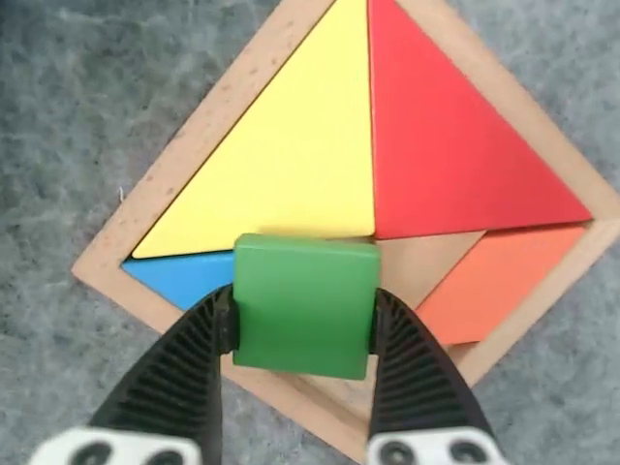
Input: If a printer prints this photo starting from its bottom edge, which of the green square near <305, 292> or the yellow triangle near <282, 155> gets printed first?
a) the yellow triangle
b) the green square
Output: b
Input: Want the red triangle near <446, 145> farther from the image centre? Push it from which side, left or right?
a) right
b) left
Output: b
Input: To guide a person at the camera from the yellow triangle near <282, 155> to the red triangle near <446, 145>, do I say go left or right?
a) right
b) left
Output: a
